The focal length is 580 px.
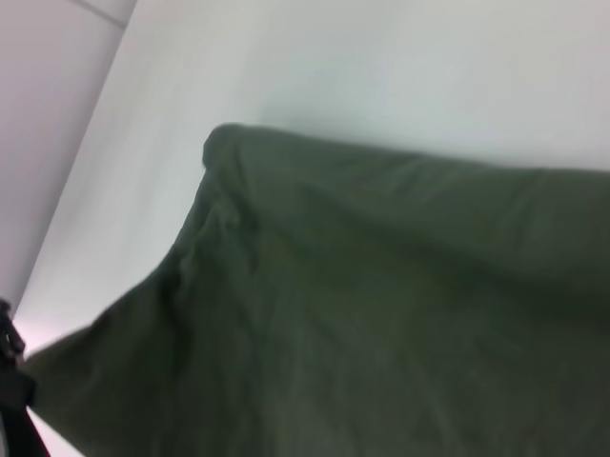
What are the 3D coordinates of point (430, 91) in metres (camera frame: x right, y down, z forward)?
(0.066, -0.077, 0.323)

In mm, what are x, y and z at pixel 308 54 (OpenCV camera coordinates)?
(-2, -127, 418)

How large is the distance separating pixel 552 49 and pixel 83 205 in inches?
20.83

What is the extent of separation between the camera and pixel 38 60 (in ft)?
2.197

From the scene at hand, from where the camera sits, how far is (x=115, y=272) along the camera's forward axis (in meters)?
0.546

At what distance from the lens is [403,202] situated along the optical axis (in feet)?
0.991

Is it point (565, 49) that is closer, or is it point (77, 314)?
point (565, 49)

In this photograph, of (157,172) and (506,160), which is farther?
(157,172)

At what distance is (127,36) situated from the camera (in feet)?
2.276

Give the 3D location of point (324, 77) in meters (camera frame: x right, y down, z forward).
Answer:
(0.009, -0.105, 0.396)

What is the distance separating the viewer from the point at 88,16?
2.245 ft

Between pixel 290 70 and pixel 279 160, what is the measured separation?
0.085 m

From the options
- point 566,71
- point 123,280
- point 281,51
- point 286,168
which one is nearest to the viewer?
point 566,71

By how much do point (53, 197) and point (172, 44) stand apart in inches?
10.33

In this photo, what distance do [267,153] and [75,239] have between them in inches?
13.40

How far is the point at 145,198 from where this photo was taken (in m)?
0.546

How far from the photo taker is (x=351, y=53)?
38.2cm

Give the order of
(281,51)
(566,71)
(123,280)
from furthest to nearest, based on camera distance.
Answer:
(123,280), (281,51), (566,71)

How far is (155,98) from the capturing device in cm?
58.9

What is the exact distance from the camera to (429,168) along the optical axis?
0.304 m

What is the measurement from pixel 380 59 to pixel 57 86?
479 mm

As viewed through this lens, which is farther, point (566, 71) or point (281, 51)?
point (281, 51)

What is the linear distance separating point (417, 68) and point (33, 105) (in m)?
0.521
